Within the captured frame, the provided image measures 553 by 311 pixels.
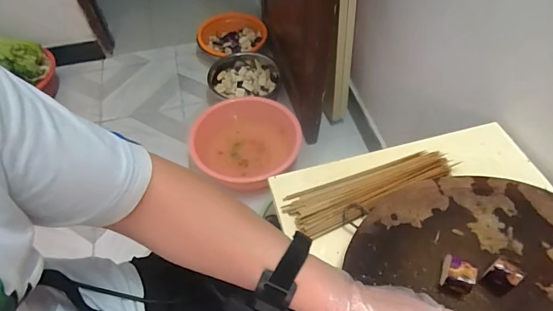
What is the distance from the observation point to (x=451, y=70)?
1096 millimetres

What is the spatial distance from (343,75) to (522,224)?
0.93 metres

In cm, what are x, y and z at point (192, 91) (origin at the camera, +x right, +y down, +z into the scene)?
(-32.8, -25.0, 145.6)

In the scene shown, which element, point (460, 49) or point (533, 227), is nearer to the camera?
point (533, 227)

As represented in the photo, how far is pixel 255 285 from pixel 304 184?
0.820 feet

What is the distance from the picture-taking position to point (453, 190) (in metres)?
0.53

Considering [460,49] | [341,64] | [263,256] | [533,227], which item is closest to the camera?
[263,256]

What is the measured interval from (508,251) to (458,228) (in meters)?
0.06

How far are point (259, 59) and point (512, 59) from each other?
0.85 meters

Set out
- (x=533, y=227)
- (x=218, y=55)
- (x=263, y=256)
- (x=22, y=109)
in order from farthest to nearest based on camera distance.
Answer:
(x=218, y=55)
(x=533, y=227)
(x=263, y=256)
(x=22, y=109)

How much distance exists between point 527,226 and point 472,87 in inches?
27.30

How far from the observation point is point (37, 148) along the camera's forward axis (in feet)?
0.89

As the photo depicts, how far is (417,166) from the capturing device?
1.911 ft

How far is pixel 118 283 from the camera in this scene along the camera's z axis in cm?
44.8

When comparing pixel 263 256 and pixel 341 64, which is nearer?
pixel 263 256

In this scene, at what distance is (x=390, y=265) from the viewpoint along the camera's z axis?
466mm

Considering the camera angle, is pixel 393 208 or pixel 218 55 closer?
pixel 393 208

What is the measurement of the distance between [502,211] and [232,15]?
1.43 meters

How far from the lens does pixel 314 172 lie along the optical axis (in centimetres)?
60.4

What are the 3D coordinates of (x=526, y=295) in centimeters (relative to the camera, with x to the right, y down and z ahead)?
(29.2, 16.3, 43.6)

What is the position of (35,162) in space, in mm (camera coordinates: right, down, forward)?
(-174, 5, 271)

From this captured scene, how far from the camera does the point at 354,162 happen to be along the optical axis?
1.985ft

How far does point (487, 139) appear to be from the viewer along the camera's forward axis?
0.62 m
